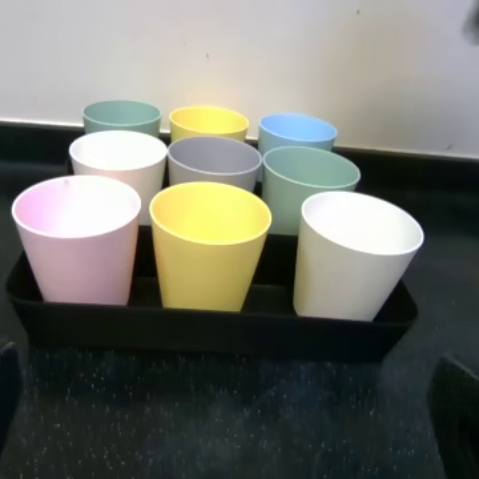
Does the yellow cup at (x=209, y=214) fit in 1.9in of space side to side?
no
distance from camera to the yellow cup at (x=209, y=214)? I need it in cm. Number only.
32.4
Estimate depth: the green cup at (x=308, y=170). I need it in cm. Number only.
40.5
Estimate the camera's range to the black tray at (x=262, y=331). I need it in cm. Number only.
27.8
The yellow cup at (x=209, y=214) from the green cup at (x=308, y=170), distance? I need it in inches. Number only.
5.2
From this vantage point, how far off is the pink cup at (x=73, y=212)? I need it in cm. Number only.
30.1
